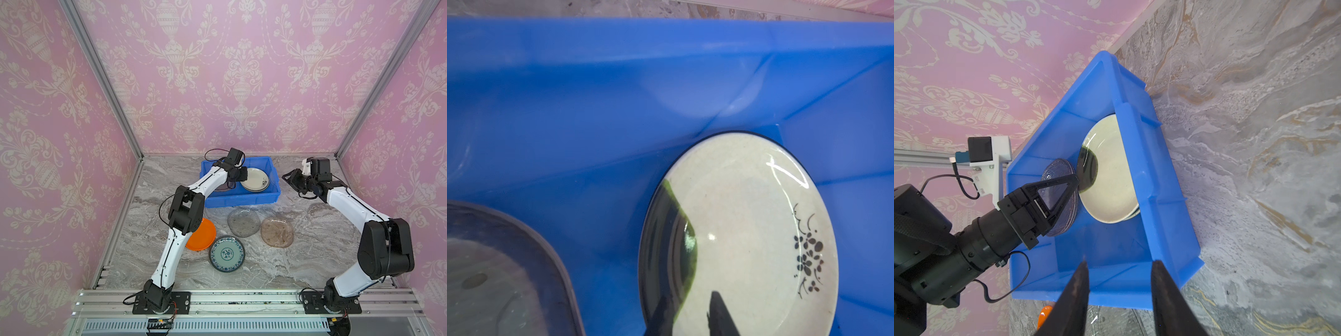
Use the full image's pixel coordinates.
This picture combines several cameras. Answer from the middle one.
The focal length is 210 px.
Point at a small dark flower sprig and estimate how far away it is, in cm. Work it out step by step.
Location: (805, 263)
Endpoints: (799, 251), (822, 250)
Span in the image = √((822 - 799)² + (251 - 250)²) = 23 px
True span ≈ 1.8 cm
Depth = focal length · true span / span in the image = 210 · 1.8 / 23 = 16.4 cm
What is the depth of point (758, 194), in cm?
15.8
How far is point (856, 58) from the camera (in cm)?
10.9
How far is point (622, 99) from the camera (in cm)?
7.3
